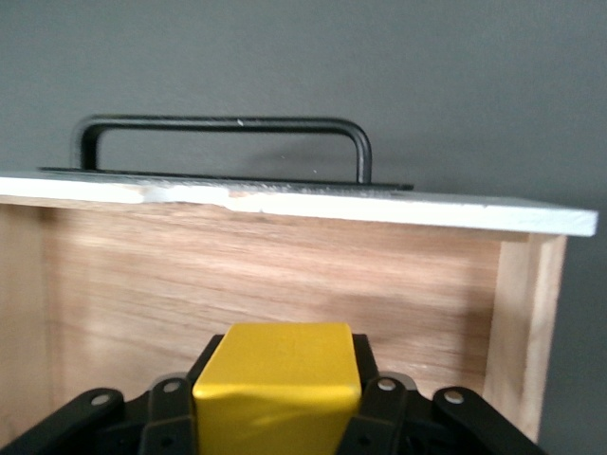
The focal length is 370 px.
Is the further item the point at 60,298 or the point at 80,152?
the point at 60,298

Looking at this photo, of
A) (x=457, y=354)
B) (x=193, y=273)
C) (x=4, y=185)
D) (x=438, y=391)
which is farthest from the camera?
(x=193, y=273)

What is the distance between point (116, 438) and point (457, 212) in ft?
0.447

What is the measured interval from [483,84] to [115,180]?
0.886 ft

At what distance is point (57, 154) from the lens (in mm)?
364

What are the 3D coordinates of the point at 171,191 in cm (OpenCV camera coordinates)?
(-6.6, -1.8, 17.8)

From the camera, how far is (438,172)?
0.995 ft

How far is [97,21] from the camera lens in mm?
331

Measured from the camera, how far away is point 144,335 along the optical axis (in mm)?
259

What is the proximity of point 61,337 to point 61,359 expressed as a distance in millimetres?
18

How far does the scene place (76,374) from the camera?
0.276 m

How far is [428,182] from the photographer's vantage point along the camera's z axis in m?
0.306

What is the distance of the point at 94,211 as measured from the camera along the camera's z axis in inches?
9.82

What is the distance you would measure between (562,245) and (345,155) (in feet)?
0.630

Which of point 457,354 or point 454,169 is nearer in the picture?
point 457,354

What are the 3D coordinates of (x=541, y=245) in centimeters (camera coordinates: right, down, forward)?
(10.0, 0.7, 15.4)

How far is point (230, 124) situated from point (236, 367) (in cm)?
12.3

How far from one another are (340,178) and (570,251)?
0.198m

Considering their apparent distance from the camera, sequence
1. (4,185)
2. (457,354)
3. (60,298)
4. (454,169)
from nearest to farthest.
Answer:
(4,185)
(457,354)
(60,298)
(454,169)

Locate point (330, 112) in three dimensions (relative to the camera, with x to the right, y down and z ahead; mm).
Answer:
(21, -99, 310)

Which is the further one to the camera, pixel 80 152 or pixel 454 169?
pixel 454 169

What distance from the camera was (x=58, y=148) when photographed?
0.363 m

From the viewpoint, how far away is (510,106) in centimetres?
28.4
